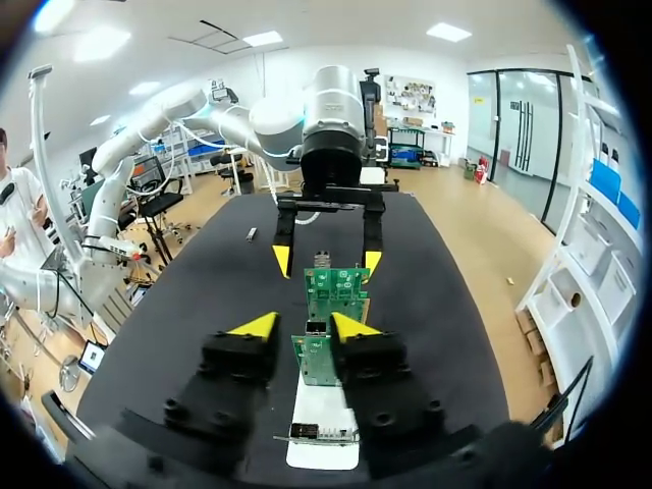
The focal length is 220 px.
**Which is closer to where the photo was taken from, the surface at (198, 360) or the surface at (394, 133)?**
The surface at (198, 360).

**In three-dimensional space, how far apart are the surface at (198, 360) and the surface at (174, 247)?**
211.1 cm.

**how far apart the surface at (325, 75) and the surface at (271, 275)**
39.3 cm.

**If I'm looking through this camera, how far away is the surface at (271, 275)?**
41.8 cm.

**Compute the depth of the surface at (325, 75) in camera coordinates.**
30.0 cm.

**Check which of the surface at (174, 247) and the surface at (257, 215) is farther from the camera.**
The surface at (174, 247).

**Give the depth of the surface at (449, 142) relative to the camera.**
333.1 cm.

